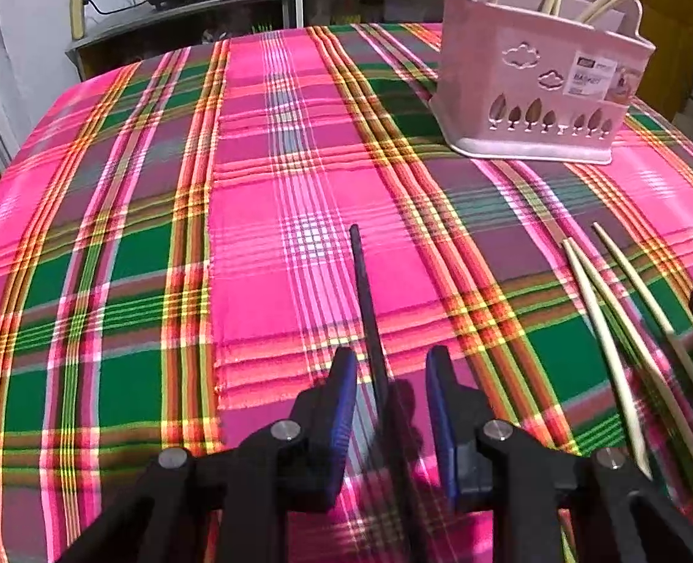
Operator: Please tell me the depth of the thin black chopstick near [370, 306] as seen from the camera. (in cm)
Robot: 16.8 cm, roughly.
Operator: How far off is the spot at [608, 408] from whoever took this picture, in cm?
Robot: 13.0 cm.
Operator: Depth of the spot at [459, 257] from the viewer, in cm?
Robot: Close to 18.4 cm.
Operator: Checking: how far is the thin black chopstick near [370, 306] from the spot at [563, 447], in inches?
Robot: Straight line: 4.1 in.
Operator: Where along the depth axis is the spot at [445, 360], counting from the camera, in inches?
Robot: The camera is 4.2 in from the spot at [445, 360].
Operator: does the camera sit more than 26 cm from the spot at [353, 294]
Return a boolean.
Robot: false
